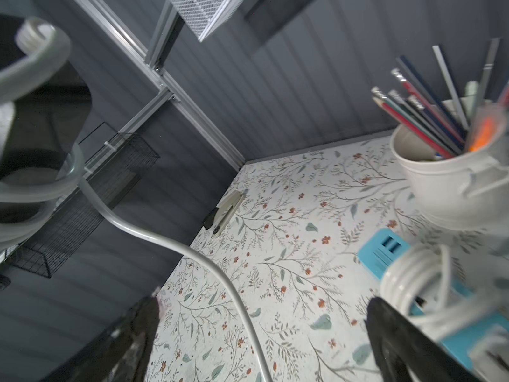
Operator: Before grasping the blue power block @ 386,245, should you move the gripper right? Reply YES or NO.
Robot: YES
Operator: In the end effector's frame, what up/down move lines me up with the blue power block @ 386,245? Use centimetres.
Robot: Shift 7.2 centimetres down.
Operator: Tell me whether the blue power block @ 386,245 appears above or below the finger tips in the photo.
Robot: In the photo, the blue power block @ 386,245 is above the finger tips.
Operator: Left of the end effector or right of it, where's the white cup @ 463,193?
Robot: For the white cup @ 463,193, it's right.
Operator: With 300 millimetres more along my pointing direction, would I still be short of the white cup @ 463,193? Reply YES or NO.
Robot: NO
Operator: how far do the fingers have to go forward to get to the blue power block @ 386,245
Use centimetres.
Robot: About 12.4 centimetres.
